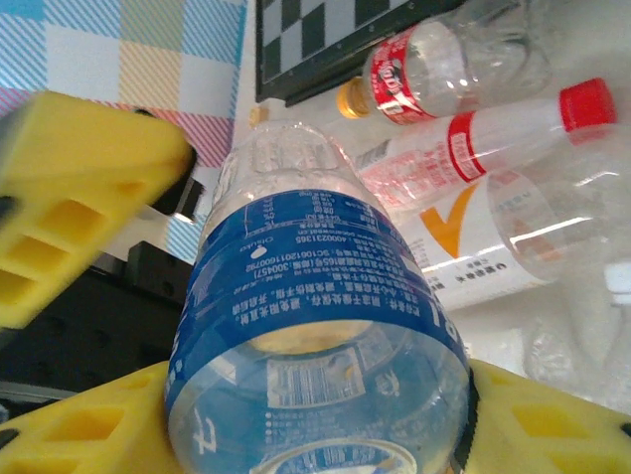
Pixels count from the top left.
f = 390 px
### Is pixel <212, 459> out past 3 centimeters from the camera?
Yes.

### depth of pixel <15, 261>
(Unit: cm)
About 8.5 centimeters.

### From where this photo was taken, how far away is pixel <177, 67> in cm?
About 60.0 centimeters.

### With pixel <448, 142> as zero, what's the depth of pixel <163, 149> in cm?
About -14.5 centimeters.

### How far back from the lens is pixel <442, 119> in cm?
About 25.0 centimeters.

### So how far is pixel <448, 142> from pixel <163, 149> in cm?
About 18.9 centimeters.

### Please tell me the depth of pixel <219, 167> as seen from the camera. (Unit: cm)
About 69.3 centimeters.

